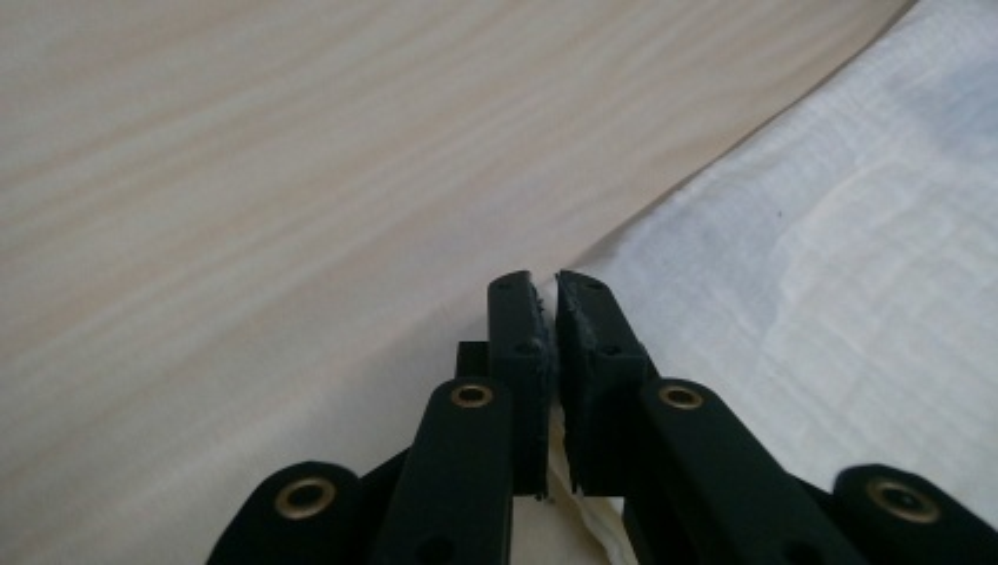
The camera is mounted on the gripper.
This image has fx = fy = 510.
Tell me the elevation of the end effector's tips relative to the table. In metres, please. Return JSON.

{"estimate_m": 0.025}

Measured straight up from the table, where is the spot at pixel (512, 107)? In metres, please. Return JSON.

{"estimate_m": 0.000}

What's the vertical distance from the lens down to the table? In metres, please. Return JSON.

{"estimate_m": 0.129}

